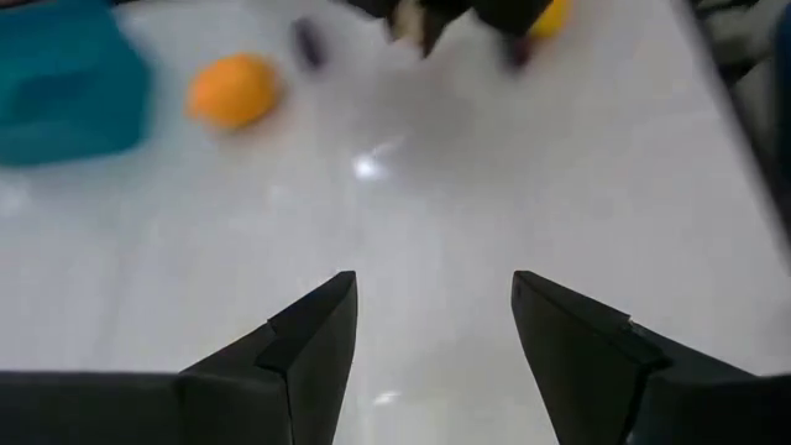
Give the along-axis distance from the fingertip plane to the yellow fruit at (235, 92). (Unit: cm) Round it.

25cm

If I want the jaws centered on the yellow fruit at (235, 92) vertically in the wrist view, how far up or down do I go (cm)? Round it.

5cm up

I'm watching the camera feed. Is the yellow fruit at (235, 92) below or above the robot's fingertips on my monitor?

above

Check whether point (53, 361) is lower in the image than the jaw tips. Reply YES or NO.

YES

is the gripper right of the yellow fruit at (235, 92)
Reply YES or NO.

YES

